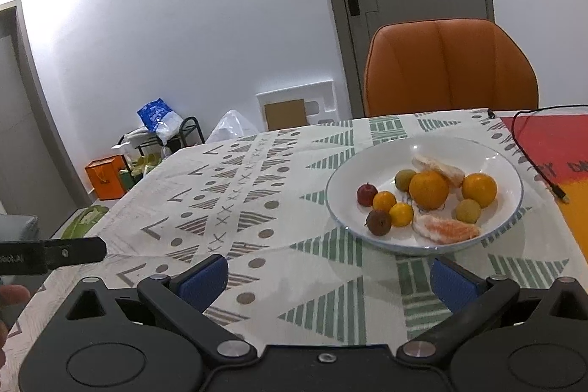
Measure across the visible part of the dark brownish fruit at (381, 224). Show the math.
True size ≈ 2.5 cm
Edge pixels: (365, 224), (391, 224)
Size in pixels = 391 − 365 = 26 px
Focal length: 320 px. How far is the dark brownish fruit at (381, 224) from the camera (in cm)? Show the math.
Distance = focal length × true size ÷ size in pixels = 320 × 2.5 ÷ 26 = 30.8 cm
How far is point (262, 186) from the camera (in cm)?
43.3
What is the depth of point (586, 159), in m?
0.349
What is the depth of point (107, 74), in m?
1.827
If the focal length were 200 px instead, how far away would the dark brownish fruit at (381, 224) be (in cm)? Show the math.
Distance = focal length × true size ÷ size in pixels = 200 × 2.5 ÷ 26 = 19.2 cm
